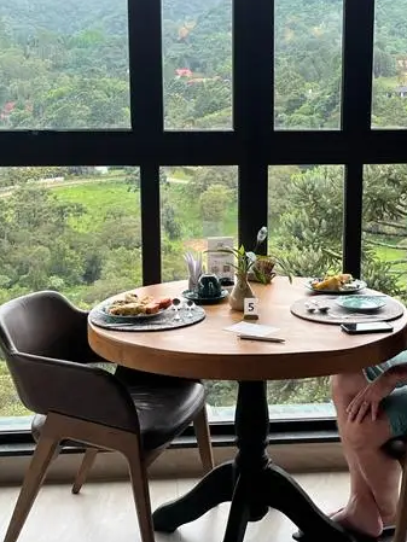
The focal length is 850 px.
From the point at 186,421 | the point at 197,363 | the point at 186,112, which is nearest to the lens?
the point at 197,363

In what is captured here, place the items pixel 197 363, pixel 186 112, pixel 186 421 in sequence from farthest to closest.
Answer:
pixel 186 112 → pixel 186 421 → pixel 197 363

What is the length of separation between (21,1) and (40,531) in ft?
5.94

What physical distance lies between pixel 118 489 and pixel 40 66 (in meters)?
1.55

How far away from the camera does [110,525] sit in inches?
112

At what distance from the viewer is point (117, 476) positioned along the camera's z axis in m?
3.20

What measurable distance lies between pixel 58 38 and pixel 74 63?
101mm

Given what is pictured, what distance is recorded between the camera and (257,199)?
314 cm

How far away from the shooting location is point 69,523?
288cm

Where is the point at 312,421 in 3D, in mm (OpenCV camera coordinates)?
(427, 590, 3305)

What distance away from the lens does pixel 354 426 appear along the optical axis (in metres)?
2.54

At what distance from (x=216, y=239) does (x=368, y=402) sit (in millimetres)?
840

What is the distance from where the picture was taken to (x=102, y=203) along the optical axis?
313 centimetres

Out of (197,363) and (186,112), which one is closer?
(197,363)

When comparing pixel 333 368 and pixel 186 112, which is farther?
pixel 186 112

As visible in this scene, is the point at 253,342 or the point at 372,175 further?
the point at 372,175

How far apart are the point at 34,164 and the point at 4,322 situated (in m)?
0.73

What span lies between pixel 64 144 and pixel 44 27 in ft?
1.36

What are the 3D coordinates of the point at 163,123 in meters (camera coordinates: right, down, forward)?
(-0.14, -0.54, 3.09)

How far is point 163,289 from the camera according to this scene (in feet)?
9.56

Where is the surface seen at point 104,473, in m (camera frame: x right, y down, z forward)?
(-0.37, 0.76, 3.20)

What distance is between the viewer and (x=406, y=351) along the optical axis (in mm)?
2757

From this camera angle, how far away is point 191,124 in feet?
10.2
